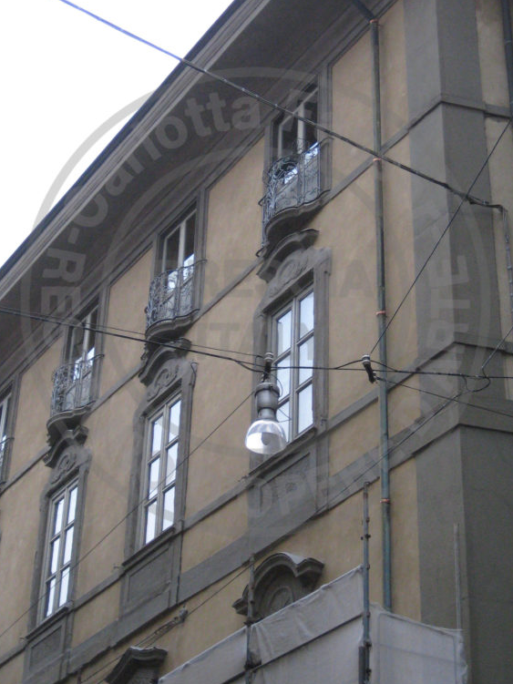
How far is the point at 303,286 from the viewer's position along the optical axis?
15429 mm

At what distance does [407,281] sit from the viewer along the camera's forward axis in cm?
1355

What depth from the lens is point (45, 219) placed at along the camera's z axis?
20891 millimetres

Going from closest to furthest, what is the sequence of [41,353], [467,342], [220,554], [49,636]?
[467,342] → [220,554] → [49,636] → [41,353]

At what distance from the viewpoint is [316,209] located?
1548cm

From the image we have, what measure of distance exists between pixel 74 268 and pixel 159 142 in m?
3.13

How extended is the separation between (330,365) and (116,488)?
4616 millimetres

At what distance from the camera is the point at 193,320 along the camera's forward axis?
57.1 feet

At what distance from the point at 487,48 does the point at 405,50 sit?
0.84 m

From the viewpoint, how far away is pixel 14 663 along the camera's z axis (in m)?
19.0

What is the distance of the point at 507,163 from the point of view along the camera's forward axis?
551 inches

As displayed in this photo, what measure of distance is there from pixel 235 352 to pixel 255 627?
4781 millimetres

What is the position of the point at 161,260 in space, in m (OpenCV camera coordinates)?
(-1.24, -1.06, 18.92)

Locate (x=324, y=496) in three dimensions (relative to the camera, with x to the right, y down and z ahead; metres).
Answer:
(0.64, 1.45, 13.60)

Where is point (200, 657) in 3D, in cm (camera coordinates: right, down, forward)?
(-49, 273, 1260)

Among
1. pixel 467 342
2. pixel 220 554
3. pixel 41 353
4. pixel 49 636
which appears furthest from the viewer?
pixel 41 353

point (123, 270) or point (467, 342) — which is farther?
point (123, 270)

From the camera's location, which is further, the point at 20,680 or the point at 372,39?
the point at 20,680

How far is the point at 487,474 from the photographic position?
39.4ft

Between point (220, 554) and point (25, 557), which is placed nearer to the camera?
point (220, 554)

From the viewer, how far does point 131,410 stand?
18237mm

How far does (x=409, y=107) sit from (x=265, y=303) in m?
2.71

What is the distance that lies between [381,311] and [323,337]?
1044 millimetres
